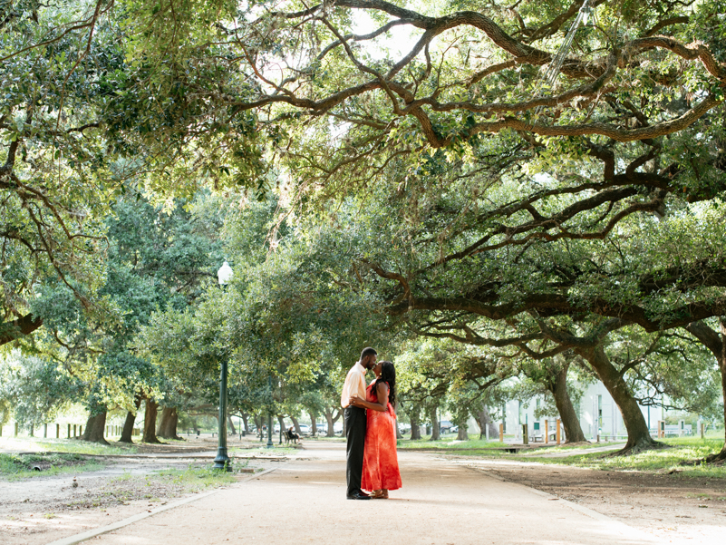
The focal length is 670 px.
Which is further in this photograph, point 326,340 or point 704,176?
point 326,340

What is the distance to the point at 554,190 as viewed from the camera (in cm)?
1342

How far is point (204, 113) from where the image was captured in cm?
763

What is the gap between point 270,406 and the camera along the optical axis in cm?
2847

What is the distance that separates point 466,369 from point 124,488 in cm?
1751

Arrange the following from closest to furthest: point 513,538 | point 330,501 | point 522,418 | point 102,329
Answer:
1. point 513,538
2. point 330,501
3. point 102,329
4. point 522,418

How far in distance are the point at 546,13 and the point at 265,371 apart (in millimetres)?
9734

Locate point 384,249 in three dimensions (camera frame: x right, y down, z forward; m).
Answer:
(0.43, -0.44, 13.02)

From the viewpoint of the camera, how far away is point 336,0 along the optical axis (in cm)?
821

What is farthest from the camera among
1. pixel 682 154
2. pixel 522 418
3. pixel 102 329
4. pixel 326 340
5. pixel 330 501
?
pixel 522 418

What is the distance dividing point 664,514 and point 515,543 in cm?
362

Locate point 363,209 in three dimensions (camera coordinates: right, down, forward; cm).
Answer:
(2, -125, 1325)

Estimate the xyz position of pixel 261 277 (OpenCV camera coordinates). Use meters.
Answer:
(-2.00, 0.09, 13.17)

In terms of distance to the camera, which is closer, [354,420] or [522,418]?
[354,420]

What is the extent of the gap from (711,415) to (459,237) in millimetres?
29331

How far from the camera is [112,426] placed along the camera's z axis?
2615 inches

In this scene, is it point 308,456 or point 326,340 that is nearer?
point 326,340

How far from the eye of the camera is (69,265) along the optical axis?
13.1 m

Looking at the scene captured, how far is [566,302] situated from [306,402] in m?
33.0

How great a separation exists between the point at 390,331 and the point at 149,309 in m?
11.2

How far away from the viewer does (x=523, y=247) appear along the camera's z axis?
567 inches

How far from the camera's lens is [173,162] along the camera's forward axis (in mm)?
8137

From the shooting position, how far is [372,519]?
6796mm
